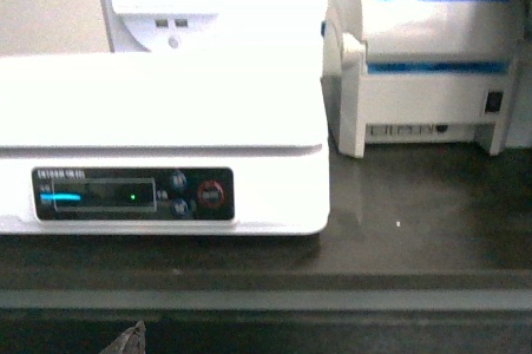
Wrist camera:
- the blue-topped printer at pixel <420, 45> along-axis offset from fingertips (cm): 38
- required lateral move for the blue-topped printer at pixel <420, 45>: right
